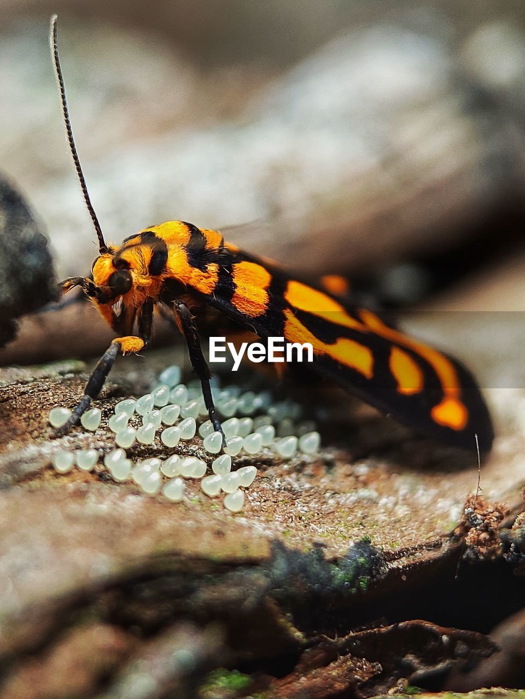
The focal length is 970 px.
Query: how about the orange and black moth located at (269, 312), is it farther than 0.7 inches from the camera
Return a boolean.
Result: True
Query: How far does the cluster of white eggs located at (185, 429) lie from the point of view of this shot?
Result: Maybe 1.3 inches.
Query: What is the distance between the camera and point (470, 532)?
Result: I'd say 1.3 inches.
